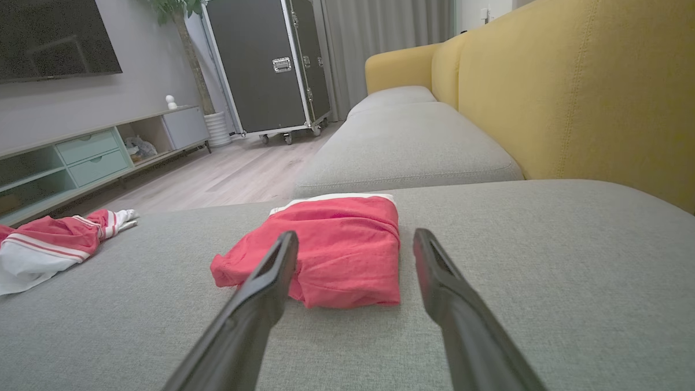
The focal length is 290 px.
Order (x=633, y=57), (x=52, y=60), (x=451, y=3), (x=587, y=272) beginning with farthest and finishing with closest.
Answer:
(x=451, y=3) → (x=52, y=60) → (x=633, y=57) → (x=587, y=272)

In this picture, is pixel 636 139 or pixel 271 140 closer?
pixel 636 139

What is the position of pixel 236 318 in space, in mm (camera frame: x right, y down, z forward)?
(-27, 31, 69)

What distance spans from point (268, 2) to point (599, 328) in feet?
9.502

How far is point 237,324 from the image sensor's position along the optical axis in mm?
67

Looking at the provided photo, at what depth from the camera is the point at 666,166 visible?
504 mm

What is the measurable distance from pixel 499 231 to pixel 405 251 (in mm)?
111

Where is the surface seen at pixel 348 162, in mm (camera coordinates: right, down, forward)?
(1, -84, 737)

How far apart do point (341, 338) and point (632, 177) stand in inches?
25.32

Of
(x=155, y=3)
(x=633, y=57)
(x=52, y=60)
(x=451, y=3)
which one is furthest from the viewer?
(x=451, y=3)

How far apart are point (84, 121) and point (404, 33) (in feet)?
10.577

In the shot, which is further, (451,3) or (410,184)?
(451,3)

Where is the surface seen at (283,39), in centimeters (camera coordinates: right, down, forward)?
(-53.9, -131.9, 250.5)

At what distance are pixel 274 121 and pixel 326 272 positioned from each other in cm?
278.0

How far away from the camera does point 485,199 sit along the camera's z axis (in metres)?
0.395

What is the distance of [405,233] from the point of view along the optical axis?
1.087 ft

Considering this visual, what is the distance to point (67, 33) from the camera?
2.050 m

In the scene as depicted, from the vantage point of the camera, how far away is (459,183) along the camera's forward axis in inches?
24.88

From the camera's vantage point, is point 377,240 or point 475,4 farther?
point 475,4

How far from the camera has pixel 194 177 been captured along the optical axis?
2280mm

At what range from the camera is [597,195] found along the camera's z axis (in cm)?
37.8

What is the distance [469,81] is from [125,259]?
4.393ft

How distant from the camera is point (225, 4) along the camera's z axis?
2456 millimetres
